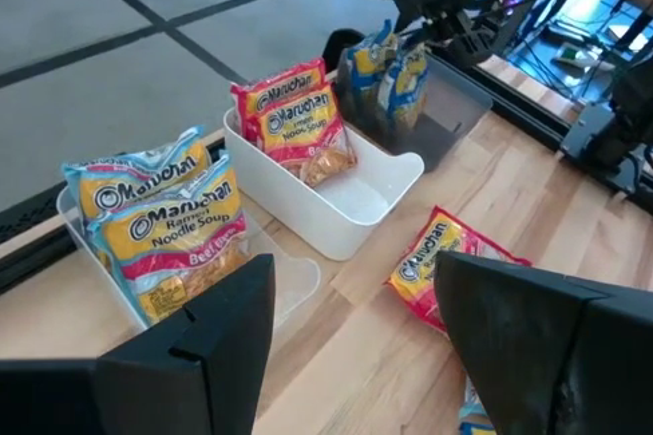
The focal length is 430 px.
(1) Should the hand be moved left or right to match up with the red-edged packet at (446,234)?
Solution: Right
(2) The gripper tips — how far from the white bin at (332,214), in cm? Roughly is fine. Say it as you would aloud.
Solution: Thirty centimetres
(3) What's the along-axis gap between the gripper tips and the red-edged packet at (446,234), in cm? Roughly is fine. Say it as you would aloud.
Solution: Thirty-four centimetres
